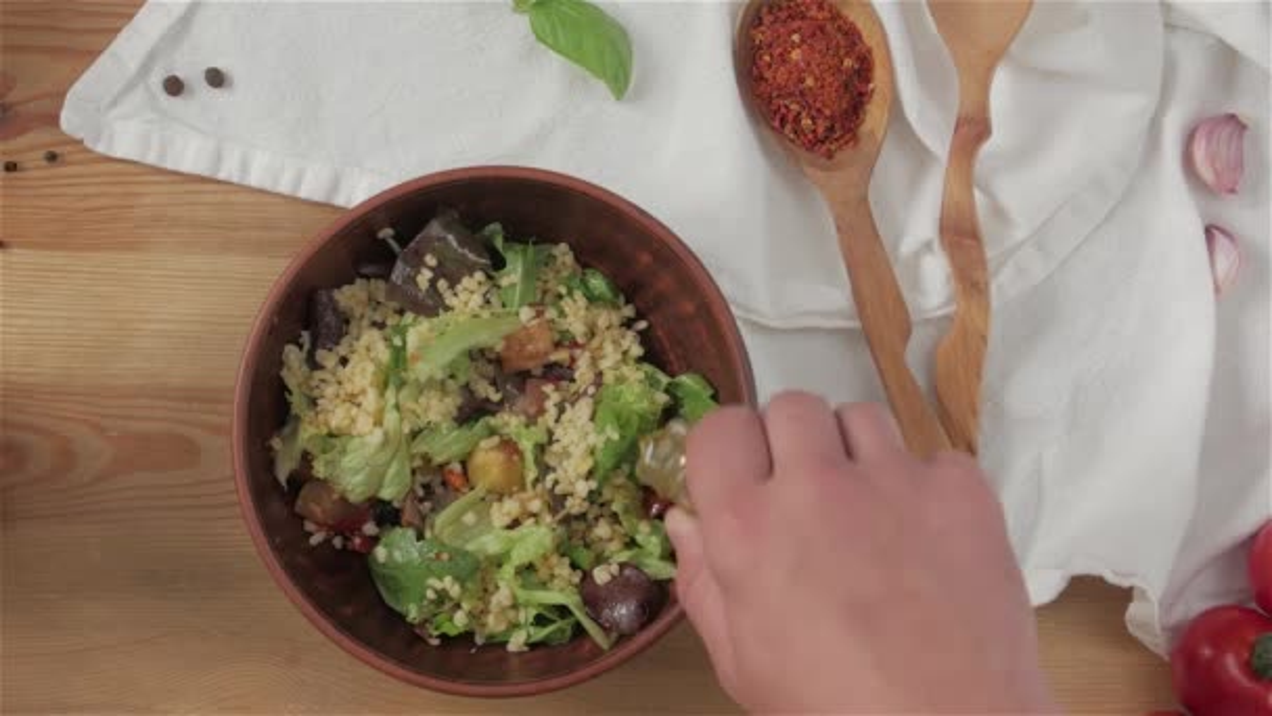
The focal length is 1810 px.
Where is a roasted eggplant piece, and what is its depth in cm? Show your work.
Pixel: (438, 260)
Edge pixels: (398, 302), (467, 229)
Size in the image = sqrt((467 - 398)^2 + (302 - 229)^2) = 100 px
Actual size: about 3.6 cm
Distance from the camera = focal length * actual size / size in the image = 1810 * 3.6 / 100 = 65.2 cm
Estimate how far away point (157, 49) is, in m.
0.69
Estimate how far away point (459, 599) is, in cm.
63.3
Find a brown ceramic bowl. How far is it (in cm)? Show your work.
Pixel: (331, 264)
Edge pixels: (327, 633), (603, 189)
Size in the image = sqrt((603 - 327)^2 + (633 - 189)^2) = 523 px
Actual size: about 18.1 cm
Distance from the camera = focal length * actual size / size in the image = 1810 * 18.1 / 523 = 62.6 cm
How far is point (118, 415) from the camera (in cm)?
68.2
